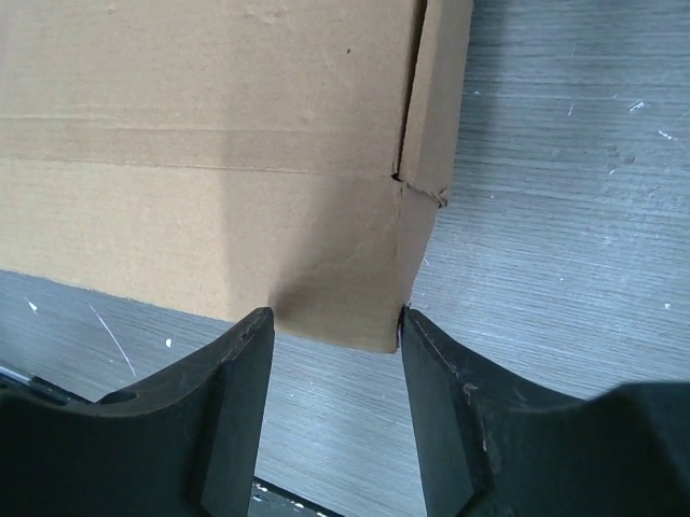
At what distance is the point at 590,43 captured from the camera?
18.3cm

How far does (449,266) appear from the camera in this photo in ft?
0.795

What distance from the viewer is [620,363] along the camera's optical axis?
0.221 metres

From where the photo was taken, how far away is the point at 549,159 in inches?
8.03

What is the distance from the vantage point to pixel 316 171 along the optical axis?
0.441ft

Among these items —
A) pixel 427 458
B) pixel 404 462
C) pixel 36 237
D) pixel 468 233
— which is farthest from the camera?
pixel 404 462

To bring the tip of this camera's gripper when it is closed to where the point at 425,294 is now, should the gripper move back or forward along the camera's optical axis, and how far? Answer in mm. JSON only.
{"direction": "forward", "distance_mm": 104}

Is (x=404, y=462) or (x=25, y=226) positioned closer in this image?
(x=25, y=226)

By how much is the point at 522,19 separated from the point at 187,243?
177mm

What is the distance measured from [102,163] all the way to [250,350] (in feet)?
0.367

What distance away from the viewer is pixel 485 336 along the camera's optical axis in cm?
24.7

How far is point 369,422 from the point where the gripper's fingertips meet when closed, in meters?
0.184

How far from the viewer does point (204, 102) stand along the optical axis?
0.148 meters

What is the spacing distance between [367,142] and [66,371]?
0.473 metres

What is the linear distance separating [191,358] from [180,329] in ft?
0.909

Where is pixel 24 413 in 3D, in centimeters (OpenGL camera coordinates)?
(-2.9, -1.4, -3.8)

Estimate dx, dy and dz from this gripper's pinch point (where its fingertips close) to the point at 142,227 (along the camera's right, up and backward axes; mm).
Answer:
(-74, 32, -15)

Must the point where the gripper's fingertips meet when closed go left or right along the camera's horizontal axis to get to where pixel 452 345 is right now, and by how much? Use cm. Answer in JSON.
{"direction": "right", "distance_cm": 3.0}

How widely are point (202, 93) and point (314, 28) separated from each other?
1.80 inches

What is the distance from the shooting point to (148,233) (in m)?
0.164

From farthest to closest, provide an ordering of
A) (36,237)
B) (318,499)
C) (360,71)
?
(318,499) → (36,237) → (360,71)

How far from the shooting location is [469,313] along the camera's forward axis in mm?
246

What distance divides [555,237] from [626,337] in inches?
2.52

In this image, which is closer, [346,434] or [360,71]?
[360,71]

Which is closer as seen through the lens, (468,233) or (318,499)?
(468,233)

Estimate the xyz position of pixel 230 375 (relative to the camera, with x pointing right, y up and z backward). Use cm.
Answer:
(-2.4, -2.4, -9.2)

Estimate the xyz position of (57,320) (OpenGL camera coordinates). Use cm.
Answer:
(-28.7, -5.8, -42.8)
